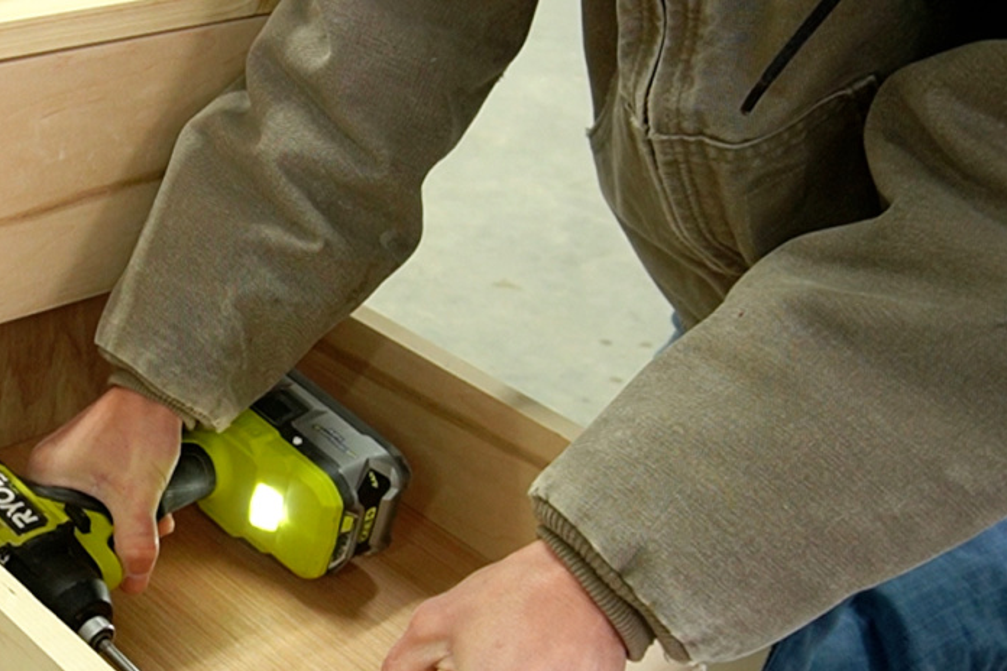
**Question:** In terms of distance from the camera, does the spot at (523, 644) exceed the green power tool at (227, 475)? (yes/no)
**Answer:** No

**Question:** What is the distance between the jacket sleeve cuff at (604, 587) and the green power tool at (227, 475), measured point to point?
**Answer:** 39.7 cm

**Question:** Guess how far the jacket sleeve cuff at (604, 587) is from the lens.
**Answer:** 94.4 cm

**Question:** Report the depth value at the spot at (972, 469).
**Answer:** 90.6 cm

**Question:** Depth estimate for the spot at (596, 608), please.
**Answer:** 94.7 cm

**Question:** Tell me the distance between the spot at (518, 613) and the spot at (523, 644).
**Answer:** 1.4 cm

